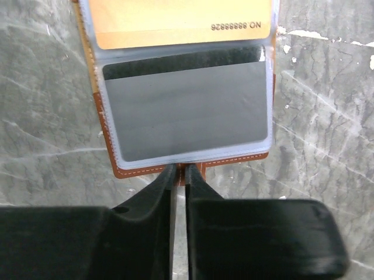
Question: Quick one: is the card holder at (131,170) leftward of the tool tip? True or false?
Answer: True

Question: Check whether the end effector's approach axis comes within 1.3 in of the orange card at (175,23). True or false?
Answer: False

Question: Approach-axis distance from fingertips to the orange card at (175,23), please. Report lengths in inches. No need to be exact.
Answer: 1 in

